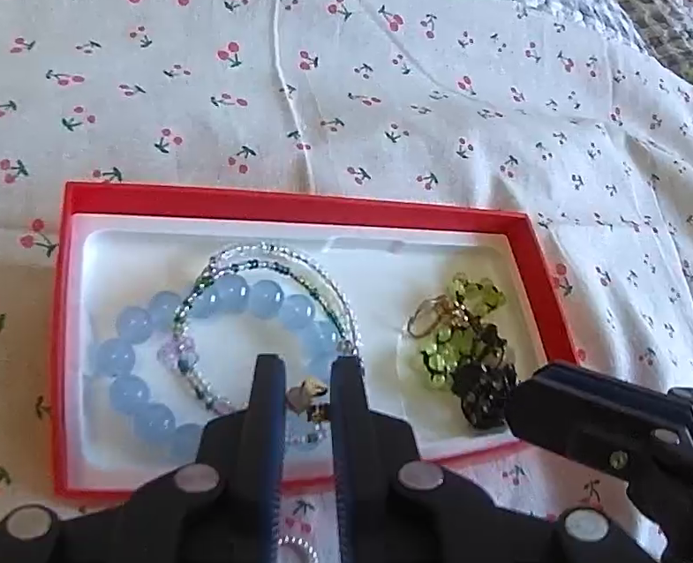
red box visible?
Answer:
Yes
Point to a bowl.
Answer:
This photo doesn't show any bowl.
